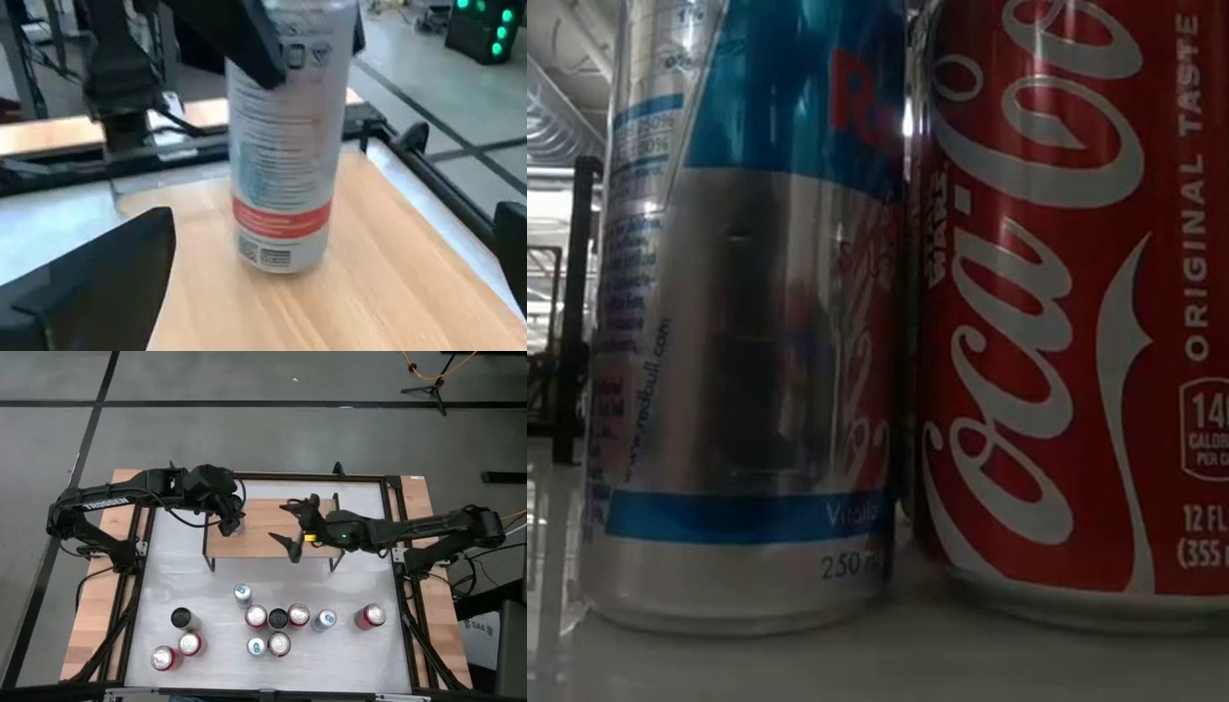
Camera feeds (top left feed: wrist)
How far away does the tall silver can located at (289, 118) sit from the point where this was shot?
A) 7.9 inches B) 16.4 inches
A
Quick one: lateral offset from the jaws to the tall silver can located at (289, 118)?
Left 0.4 inches.
